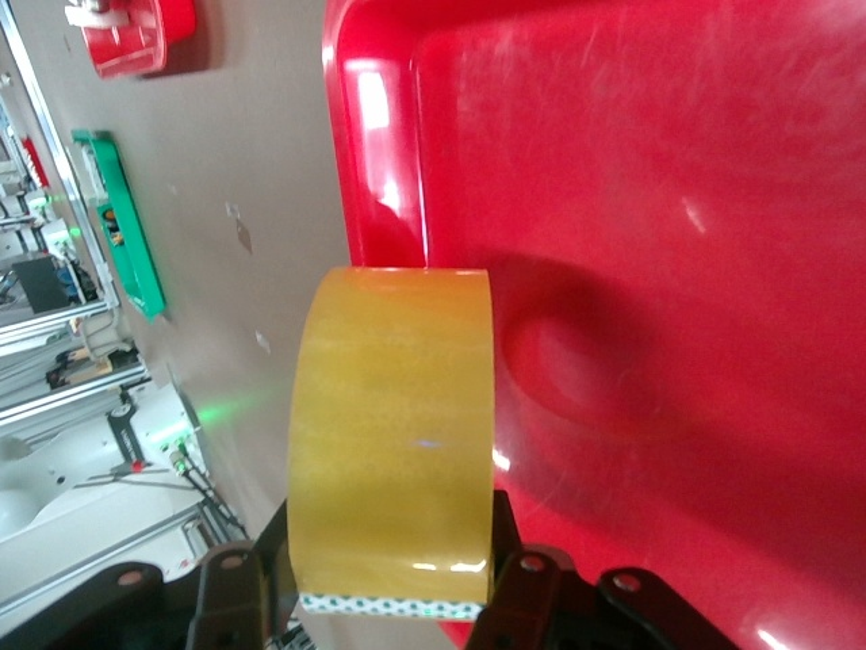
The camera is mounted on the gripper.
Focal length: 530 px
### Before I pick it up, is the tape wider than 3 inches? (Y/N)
N

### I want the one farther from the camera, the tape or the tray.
the tray

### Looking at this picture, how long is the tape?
3.5 inches

